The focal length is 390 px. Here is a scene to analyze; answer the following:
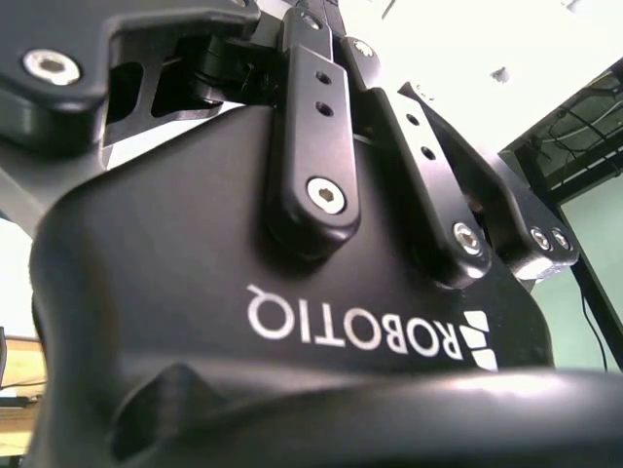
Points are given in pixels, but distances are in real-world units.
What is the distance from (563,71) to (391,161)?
0.14 m

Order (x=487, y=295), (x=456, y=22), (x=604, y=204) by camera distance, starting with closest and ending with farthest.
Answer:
(x=487, y=295), (x=456, y=22), (x=604, y=204)

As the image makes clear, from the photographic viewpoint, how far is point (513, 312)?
3.47 inches

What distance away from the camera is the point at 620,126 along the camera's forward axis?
47.30 inches

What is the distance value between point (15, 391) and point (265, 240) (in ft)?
4.80

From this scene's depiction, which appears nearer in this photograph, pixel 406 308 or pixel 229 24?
pixel 406 308

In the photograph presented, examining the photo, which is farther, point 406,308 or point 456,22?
point 456,22

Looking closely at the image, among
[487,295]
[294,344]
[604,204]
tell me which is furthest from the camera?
[604,204]

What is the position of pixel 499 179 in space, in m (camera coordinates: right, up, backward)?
(0.056, 0.015, -0.112)

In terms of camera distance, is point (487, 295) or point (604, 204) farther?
point (604, 204)

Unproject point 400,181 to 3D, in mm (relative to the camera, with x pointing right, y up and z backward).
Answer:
(22, 12, -94)

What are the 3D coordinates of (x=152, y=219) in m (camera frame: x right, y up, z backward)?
(-0.025, 0.002, -0.062)

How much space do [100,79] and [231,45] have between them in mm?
53

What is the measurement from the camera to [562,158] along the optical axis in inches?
49.93

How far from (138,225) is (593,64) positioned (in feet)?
0.68

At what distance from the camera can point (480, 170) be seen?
115 millimetres

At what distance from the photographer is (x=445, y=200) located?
8.9 centimetres

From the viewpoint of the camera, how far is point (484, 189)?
11.4cm

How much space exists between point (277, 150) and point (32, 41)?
0.04m

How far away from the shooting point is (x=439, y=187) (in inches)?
3.58

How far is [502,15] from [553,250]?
0.11m

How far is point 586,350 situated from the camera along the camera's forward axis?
1.19m

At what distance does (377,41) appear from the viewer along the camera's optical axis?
169 millimetres
